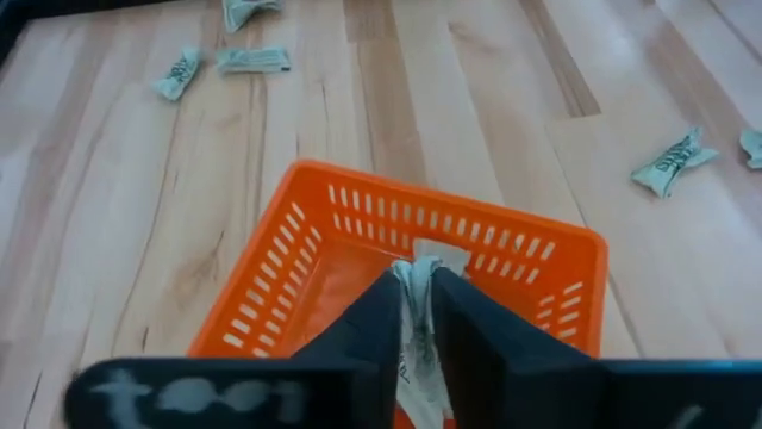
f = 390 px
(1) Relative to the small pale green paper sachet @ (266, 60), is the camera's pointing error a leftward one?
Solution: no
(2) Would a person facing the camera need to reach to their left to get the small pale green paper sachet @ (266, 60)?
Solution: no
